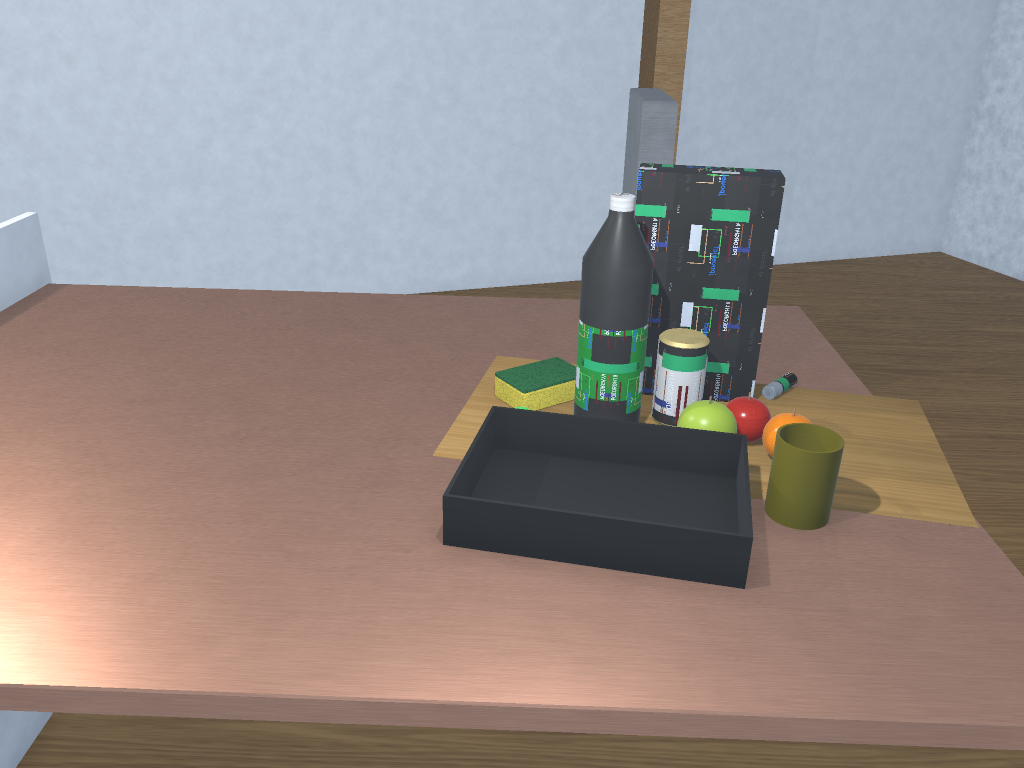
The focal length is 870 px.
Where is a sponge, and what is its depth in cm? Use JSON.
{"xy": [537, 384], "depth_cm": 119.4}
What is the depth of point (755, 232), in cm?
114.1
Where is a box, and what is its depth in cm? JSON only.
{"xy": [710, 264], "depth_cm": 116.8}
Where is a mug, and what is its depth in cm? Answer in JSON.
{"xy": [803, 475], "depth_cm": 92.2}
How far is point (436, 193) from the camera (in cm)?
403.9
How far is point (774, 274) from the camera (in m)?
4.627
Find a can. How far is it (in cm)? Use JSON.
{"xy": [679, 373], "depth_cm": 112.9}
